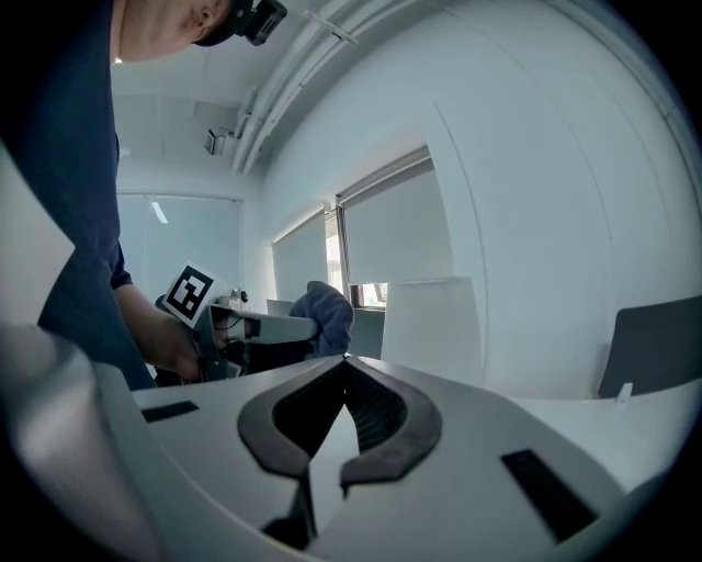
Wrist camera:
**Which is nearer in depth, the lamp at (432, 330) or the spot at pixel (314, 273)?**
The lamp at (432, 330)

**please estimate depth for the spot at pixel (263, 311)**
2086 mm

**How far back is the spot at pixel (428, 200) relative to the spot at pixel (273, 324), as seen by the camera?**
534 mm

**What's the distance to the spot at pixel (432, 231) from the camera position?**
708 mm

